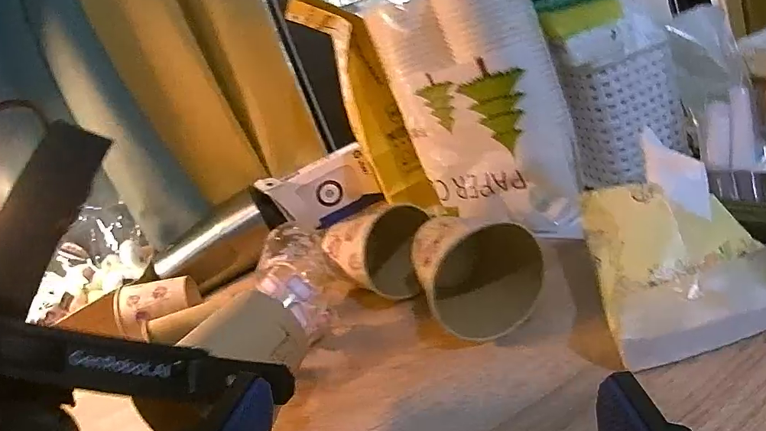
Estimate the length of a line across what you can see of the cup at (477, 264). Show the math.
Real size ≈ 7.2 cm
Endpoints: (470, 341), (481, 222)
Size in pixels = sqrt((481 - 470)^2 + (341 - 222)^2) = 120 px
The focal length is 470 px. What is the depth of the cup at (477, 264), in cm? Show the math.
Distance from the camera = focal length * real size / size in pixels = 470 * 7.2 / 120 = 28.2 cm
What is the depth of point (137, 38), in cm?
41.4
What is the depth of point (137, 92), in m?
0.44
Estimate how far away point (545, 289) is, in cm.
31.0
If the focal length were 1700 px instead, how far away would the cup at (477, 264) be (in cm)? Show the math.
Distance from the camera = focal length * real size / size in pixels = 1700 * 7.2 / 120 = 102.0 cm
